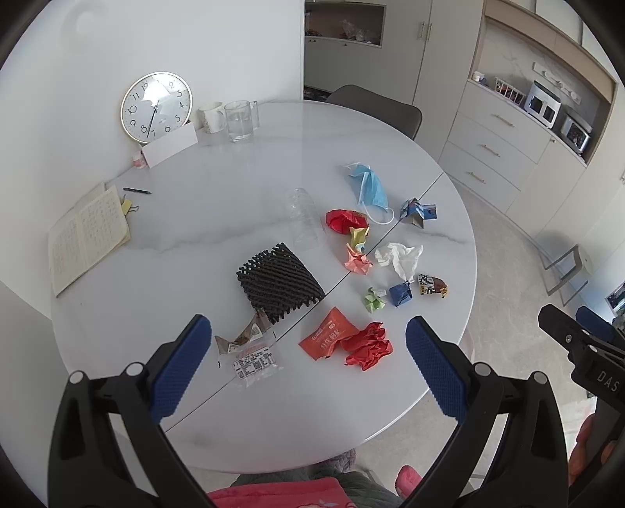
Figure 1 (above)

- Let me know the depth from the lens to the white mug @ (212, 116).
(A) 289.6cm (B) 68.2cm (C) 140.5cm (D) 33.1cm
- B
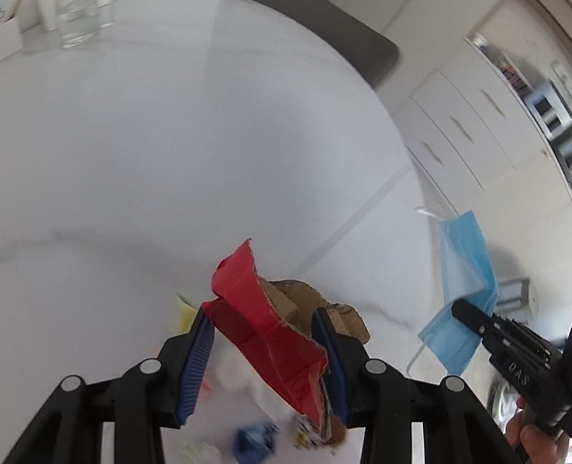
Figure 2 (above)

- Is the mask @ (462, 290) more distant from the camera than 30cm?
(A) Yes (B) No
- B
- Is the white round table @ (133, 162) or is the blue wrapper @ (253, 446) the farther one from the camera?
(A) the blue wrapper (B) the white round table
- B
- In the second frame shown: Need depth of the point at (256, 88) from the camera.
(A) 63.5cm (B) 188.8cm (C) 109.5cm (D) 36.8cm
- D
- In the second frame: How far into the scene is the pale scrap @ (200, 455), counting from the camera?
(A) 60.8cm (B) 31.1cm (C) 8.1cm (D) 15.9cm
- D
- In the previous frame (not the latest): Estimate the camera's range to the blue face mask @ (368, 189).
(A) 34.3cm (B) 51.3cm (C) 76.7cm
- B
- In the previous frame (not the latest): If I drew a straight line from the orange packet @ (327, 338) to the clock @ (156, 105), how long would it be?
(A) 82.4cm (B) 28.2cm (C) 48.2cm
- A
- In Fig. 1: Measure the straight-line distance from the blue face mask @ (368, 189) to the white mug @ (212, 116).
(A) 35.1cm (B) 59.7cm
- B
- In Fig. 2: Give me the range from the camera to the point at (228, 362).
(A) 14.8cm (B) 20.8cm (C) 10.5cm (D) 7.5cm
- B
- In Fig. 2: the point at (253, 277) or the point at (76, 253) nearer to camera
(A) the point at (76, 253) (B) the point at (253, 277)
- B
